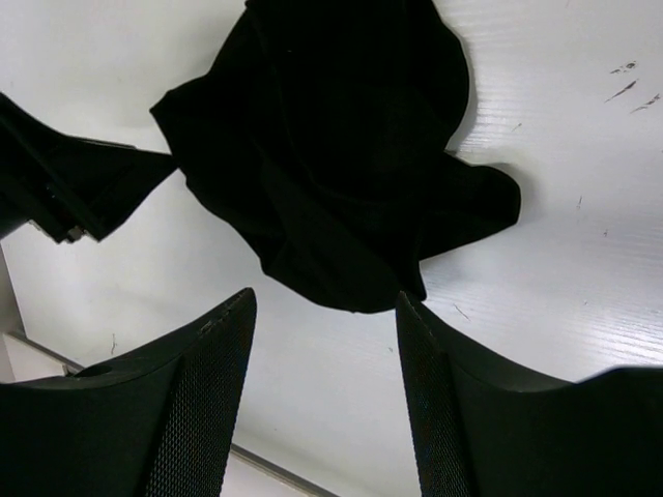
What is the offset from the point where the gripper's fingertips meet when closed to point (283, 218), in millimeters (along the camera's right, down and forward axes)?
(-37, -39, 152)

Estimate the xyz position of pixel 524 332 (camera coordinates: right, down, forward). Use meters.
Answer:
(0.128, 0.061, 0.281)

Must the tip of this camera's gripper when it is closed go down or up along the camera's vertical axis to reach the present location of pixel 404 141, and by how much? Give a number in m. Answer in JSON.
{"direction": "up", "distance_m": 0.085}

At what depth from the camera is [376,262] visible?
0.879 ft

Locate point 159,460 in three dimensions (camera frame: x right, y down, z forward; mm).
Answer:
(-33, 39, 72)

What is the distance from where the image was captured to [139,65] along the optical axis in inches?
15.31

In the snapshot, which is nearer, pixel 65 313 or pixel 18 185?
pixel 18 185

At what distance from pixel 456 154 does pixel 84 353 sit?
0.63 m

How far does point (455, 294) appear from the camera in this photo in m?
0.30

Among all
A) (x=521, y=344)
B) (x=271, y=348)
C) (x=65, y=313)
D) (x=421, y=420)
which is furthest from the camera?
(x=65, y=313)

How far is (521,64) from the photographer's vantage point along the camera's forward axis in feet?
0.78

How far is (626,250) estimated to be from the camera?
0.781 ft

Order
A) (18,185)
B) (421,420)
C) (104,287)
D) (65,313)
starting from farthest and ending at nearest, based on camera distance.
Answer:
(65,313) > (104,287) > (18,185) > (421,420)

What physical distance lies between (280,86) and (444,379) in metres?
0.25

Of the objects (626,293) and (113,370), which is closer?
(113,370)

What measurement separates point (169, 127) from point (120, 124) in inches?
4.85

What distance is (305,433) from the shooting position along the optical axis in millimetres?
422

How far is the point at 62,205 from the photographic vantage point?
252 millimetres

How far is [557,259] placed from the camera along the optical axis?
0.846ft

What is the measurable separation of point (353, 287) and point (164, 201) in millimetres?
249

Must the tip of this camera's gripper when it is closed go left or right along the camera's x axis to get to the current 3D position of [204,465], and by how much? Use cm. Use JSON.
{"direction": "left", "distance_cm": 2.7}

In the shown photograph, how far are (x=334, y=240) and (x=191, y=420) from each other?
20.1cm

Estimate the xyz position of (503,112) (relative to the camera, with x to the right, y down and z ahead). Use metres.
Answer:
(0.101, -0.082, 0.249)

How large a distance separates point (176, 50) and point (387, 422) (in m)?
0.38

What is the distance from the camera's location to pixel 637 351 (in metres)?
0.25

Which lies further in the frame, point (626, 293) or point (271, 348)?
point (271, 348)

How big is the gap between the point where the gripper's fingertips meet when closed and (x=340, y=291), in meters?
0.15
